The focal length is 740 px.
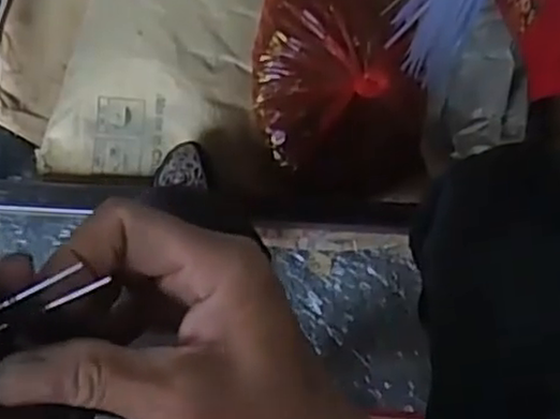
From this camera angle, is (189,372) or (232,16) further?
(232,16)

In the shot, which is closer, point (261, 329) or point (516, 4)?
point (261, 329)

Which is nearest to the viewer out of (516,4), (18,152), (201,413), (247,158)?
(201,413)

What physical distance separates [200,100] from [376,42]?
25.3 centimetres

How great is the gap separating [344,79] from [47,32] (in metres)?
0.49

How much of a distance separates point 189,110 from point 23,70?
1.082 ft

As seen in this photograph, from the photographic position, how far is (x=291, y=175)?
3.287 feet

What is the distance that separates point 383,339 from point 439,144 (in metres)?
0.31

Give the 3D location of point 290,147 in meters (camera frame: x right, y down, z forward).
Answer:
(0.014, -0.083, 0.992)

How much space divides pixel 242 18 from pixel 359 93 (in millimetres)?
207

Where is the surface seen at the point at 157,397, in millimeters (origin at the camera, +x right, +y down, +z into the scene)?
(-35, 53, 206)

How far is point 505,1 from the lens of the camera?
81.0cm

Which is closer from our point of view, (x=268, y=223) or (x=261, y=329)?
(x=261, y=329)

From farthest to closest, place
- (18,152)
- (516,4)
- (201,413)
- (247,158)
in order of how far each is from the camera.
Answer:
(18,152) → (247,158) → (516,4) → (201,413)

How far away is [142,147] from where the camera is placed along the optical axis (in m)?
1.02

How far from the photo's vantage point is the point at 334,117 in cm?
99.4

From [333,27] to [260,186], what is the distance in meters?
0.24

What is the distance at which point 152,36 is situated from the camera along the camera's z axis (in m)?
1.03

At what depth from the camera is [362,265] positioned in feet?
3.55

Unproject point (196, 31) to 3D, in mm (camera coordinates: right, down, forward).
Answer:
(-117, -249, 1038)

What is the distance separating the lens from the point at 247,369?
0.21 metres

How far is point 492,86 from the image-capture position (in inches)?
43.22

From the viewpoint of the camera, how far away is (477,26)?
3.708ft
